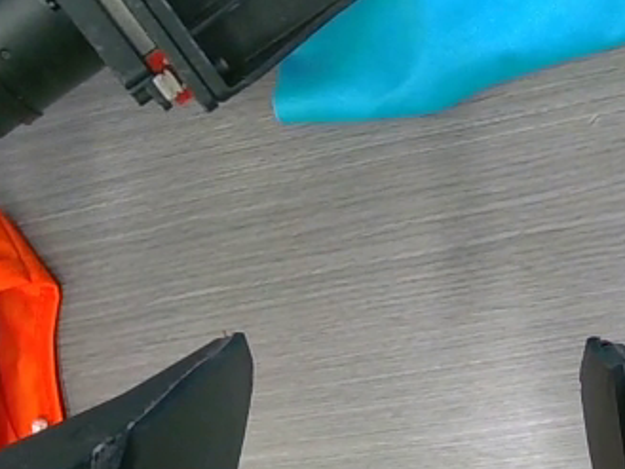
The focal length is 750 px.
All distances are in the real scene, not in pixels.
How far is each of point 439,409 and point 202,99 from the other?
173 millimetres

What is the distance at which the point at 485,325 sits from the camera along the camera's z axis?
32.6cm

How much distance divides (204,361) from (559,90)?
241 millimetres

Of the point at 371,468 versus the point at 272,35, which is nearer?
the point at 272,35

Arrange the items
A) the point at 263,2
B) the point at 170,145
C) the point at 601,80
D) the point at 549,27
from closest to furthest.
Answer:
the point at 263,2 → the point at 549,27 → the point at 601,80 → the point at 170,145

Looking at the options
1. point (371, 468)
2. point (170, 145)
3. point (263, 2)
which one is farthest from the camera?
point (170, 145)

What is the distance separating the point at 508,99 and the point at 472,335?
10.6 centimetres

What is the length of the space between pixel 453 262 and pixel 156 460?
244 millimetres

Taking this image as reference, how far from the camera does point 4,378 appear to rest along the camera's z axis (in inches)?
15.78

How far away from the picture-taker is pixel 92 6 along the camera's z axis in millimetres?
238

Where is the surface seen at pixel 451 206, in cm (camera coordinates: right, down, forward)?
(6.3, -1.3, 33.2)

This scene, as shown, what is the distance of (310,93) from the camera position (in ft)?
1.053

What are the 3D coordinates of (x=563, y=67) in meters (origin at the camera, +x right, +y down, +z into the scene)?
(0.109, -0.073, 0.316)

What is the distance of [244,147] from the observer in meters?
0.365

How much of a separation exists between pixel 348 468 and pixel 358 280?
0.089 m

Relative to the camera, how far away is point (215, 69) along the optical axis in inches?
10.04

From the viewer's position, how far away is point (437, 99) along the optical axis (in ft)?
1.009

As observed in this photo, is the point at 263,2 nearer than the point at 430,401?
Yes

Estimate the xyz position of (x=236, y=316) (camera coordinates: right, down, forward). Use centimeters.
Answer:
(-3.5, 3.9, 36.6)

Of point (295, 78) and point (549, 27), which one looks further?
point (295, 78)

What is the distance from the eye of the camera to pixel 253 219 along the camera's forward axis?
36.3cm

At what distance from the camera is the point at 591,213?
0.311 meters

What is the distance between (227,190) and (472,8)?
145mm
